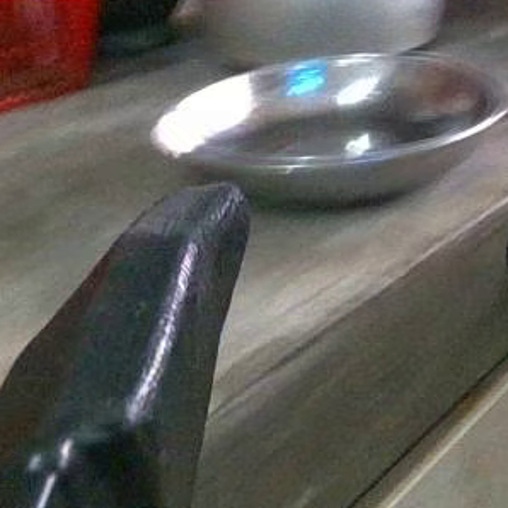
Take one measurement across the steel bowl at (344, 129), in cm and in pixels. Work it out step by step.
Real size ≈ 14.7 cm
Opposite edges: (158, 146), (502, 115)
Apparent size = √((502 - 158)² + (146 - 115)²) = 345 px
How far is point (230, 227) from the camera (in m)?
0.093
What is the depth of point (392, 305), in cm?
23.8
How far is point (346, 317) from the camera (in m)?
0.222
